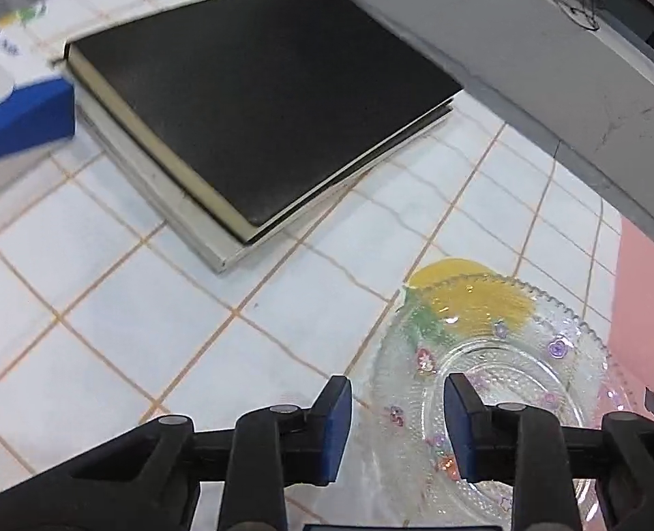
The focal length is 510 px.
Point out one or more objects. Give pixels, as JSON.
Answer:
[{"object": "glass dish", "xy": [496, 377]}]

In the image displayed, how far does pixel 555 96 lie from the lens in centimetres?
119.5

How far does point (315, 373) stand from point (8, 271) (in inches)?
5.07

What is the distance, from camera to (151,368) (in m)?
0.173

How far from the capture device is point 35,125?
18.8 centimetres

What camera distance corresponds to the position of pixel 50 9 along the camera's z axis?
264mm

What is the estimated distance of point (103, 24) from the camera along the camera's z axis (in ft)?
0.888

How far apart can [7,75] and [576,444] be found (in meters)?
0.246

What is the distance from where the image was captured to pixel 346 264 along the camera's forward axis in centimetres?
22.9

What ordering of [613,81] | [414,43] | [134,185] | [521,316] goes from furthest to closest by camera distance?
[414,43]
[613,81]
[521,316]
[134,185]

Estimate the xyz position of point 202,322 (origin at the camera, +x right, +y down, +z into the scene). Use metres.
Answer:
(-0.048, 0.021, 0.191)

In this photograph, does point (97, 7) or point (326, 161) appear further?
point (97, 7)

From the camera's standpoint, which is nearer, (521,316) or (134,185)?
(134,185)

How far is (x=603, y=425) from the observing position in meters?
0.087

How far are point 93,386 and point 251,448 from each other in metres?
0.102

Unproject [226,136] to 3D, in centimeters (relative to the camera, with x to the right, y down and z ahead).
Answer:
(-4.5, -5.6, 21.7)

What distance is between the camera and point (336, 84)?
26.8cm

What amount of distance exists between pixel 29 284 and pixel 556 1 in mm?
1314
